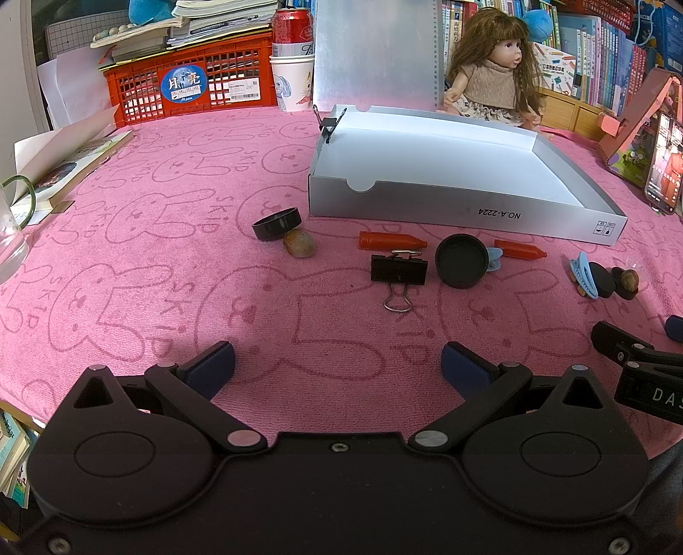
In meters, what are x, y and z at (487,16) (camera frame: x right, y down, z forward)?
(0.243, -0.416, 0.355)

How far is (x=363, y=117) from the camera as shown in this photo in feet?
1.292

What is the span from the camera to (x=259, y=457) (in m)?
0.054

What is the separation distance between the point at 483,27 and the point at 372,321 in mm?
504

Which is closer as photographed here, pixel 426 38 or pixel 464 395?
pixel 464 395

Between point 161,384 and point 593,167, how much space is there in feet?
2.077

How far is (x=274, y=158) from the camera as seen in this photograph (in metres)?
0.330

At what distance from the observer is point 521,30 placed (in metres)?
0.352

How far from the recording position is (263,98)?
515 millimetres

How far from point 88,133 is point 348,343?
1.784ft

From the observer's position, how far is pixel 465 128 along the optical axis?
1.270 ft

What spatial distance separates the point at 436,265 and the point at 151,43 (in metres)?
0.641

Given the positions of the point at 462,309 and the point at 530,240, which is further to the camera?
the point at 530,240

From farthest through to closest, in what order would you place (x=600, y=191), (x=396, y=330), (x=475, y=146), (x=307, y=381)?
1. (x=475, y=146)
2. (x=600, y=191)
3. (x=396, y=330)
4. (x=307, y=381)

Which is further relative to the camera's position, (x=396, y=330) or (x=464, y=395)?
(x=396, y=330)

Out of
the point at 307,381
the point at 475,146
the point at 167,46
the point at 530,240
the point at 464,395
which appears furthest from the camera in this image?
the point at 167,46

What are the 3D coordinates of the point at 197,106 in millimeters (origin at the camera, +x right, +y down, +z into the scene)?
(-278, -320, 522)

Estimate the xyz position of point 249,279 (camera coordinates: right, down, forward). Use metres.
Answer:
(-0.057, 0.006, 0.195)

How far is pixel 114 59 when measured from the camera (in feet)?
1.414

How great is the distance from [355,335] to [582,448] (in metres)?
0.130

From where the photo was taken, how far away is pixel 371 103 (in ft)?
1.549

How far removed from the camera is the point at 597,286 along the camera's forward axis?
18.6 centimetres

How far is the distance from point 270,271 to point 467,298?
125 millimetres
